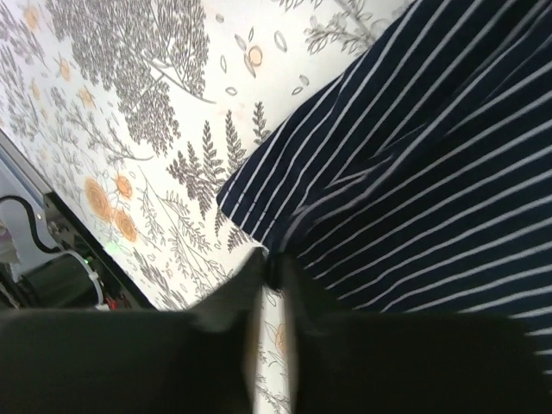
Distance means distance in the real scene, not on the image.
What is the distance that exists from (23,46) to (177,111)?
18.9 centimetres

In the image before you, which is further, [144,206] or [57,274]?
[57,274]

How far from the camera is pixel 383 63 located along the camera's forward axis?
0.106 meters

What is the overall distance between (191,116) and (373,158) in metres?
0.105

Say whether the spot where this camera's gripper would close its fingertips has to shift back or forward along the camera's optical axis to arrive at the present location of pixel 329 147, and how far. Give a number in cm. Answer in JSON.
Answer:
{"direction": "back", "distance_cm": 2.0}

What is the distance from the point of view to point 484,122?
0.097m

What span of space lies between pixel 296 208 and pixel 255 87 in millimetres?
56

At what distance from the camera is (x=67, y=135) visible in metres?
0.283

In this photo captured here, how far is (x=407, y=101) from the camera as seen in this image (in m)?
0.107

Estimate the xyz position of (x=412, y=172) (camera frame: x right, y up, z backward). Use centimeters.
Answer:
(4.6, 1.3, -11.3)

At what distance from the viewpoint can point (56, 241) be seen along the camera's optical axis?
38.8 cm

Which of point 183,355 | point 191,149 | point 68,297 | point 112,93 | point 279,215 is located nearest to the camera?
point 183,355

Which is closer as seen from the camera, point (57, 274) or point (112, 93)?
point (112, 93)

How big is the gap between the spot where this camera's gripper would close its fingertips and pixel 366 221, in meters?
0.044

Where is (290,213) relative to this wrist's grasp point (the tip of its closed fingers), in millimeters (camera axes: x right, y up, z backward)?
(8, 18, -1)

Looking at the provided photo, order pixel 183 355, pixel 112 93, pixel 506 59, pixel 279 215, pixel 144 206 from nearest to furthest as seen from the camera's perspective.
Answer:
pixel 183 355, pixel 506 59, pixel 279 215, pixel 112 93, pixel 144 206

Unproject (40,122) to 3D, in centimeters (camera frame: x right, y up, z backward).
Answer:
(-21.4, 8.1, -30.5)

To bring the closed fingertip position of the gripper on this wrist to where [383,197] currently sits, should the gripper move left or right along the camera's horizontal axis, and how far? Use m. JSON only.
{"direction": "right", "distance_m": 0.040}

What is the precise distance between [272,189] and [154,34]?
105mm

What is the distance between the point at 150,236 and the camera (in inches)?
10.21

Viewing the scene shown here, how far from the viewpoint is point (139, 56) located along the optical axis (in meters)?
0.188

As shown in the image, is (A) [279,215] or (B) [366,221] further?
(A) [279,215]

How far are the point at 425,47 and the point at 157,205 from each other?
7.55 inches

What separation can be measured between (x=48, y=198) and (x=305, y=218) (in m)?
0.341

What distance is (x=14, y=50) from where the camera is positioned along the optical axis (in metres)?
0.284

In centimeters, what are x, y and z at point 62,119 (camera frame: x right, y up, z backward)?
(-17.6, 7.5, -27.7)

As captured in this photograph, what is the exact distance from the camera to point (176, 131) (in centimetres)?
19.3
